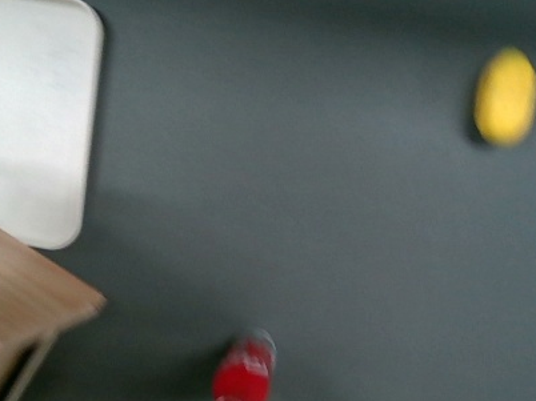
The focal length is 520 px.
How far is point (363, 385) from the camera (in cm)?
59.4
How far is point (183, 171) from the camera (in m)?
0.570
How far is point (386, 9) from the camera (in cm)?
53.8
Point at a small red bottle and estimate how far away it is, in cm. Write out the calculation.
Pixel: (242, 381)
Edge pixels: (213, 380), (268, 392)
Size in pixels = sqrt((268 - 213)^2 + (392 - 380)^2) = 56 px
Physical size ≈ 5.2 cm
Depth = focal length * physical size / size in pixels = 520 * 5.2 / 56 = 48.3 cm
